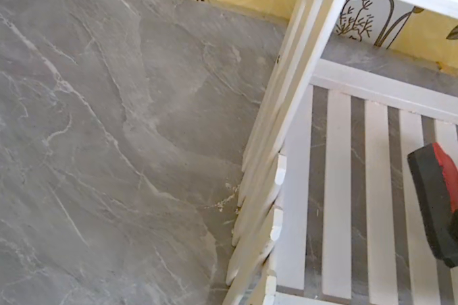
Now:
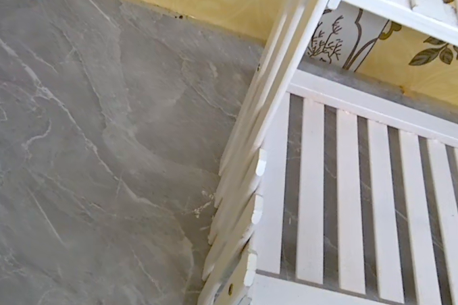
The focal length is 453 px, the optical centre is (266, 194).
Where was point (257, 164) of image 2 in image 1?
[276, 171]
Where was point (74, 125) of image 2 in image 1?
[94, 119]
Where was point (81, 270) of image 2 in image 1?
[103, 269]
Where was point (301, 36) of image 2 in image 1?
[321, 26]
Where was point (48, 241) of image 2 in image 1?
[70, 240]
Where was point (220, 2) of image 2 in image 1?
out of view
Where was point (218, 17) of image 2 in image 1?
out of view
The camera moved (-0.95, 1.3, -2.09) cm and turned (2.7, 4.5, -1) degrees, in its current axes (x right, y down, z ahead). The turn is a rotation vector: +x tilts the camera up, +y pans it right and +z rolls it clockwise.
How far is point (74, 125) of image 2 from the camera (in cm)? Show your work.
Match in image 1: (94, 119)
Lens distortion: small, but non-square pixels can throw off triangulation
Estimated depth ≈ 45.9 cm
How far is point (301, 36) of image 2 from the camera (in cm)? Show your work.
Match in image 1: (321, 26)
Lens distortion: small, but non-square pixels can throw off triangulation
Estimated depth ≈ 25.2 cm
